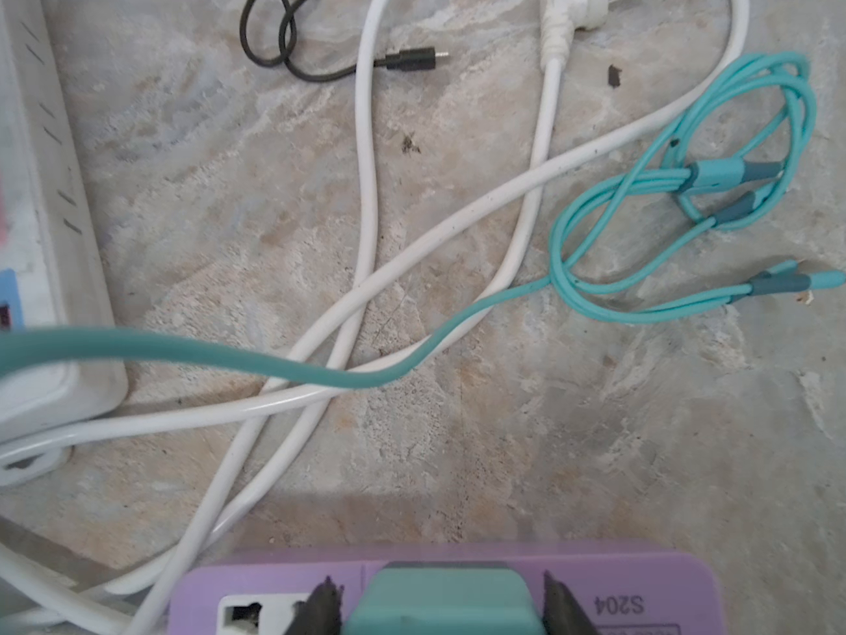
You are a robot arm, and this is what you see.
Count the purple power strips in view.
one
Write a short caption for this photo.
White, teal and black cables lie across a mottled stone-like surface between two power strips.
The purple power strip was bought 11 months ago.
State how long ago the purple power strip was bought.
11 months ago
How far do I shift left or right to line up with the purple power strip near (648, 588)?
62 millimeters to the right
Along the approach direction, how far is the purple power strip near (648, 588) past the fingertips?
24 millimeters
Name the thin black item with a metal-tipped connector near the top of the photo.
a charging cable
